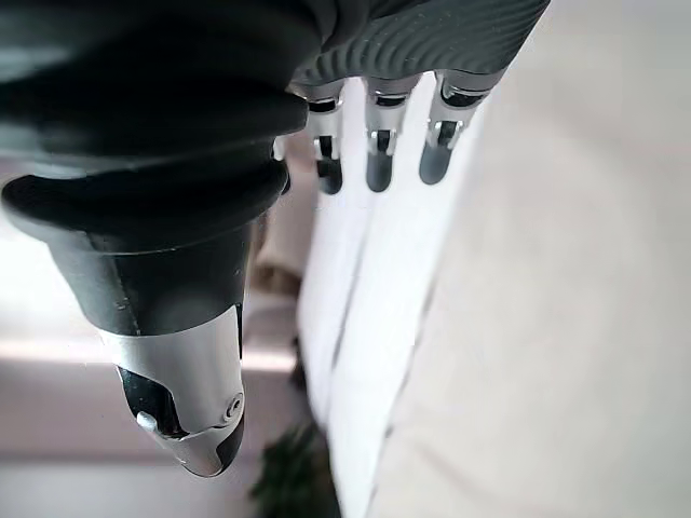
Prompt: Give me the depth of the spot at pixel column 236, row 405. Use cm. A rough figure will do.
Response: 9 cm

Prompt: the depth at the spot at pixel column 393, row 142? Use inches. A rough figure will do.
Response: 6 in

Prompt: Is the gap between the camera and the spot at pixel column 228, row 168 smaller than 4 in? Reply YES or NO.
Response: YES

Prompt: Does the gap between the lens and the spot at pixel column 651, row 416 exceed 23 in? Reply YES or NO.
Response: NO

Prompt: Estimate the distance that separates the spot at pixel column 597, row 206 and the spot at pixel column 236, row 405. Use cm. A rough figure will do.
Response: 40 cm

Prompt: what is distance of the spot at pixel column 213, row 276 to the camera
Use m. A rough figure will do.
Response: 0.07 m

